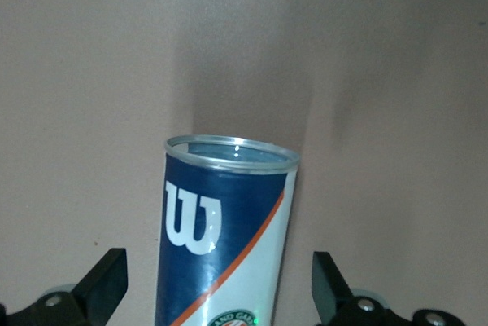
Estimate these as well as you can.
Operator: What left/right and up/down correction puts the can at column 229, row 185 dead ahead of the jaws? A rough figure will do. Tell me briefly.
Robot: About 6 millimetres right and 48 millimetres up.
